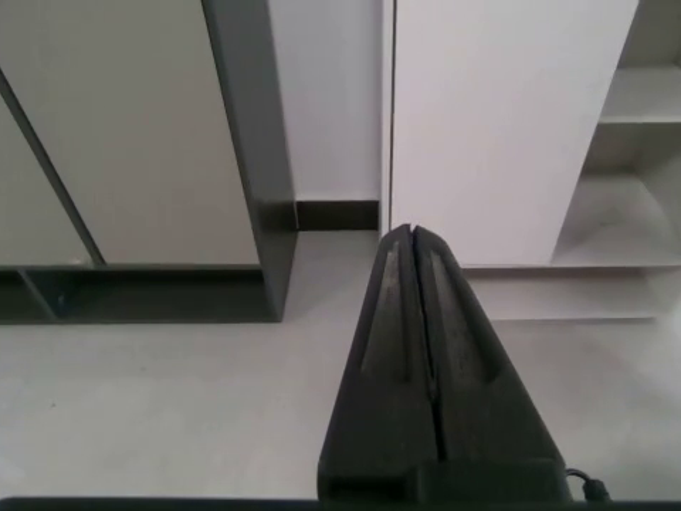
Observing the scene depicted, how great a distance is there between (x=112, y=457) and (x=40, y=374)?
0.198m

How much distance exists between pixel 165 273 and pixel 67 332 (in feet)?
0.560

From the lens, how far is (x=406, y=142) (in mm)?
519

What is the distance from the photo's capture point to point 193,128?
0.522 m

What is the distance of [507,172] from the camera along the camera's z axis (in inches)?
21.07

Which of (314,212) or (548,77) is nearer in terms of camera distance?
(548,77)

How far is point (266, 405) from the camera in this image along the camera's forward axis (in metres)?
0.647

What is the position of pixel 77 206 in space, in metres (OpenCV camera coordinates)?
(-0.327, -0.061, 0.606)

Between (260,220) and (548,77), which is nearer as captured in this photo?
(548,77)

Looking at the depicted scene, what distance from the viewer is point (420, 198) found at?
0.566 meters

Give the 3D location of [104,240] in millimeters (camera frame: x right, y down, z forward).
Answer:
(-311, -19, 640)

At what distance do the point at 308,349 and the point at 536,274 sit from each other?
39.2cm

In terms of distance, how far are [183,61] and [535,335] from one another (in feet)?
1.984

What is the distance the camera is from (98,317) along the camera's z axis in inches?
29.67

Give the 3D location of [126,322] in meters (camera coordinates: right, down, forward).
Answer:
(-0.335, 0.107, 0.758)

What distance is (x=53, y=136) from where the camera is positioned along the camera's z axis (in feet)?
1.784

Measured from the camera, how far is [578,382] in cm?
64.3

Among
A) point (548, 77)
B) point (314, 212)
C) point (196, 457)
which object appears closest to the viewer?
point (548, 77)

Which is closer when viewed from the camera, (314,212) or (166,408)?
(166,408)

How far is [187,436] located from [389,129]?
0.466m

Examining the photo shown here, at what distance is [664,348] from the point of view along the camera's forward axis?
675 mm

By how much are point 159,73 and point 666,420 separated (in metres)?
0.751

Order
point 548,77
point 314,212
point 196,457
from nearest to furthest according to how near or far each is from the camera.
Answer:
point 548,77, point 196,457, point 314,212
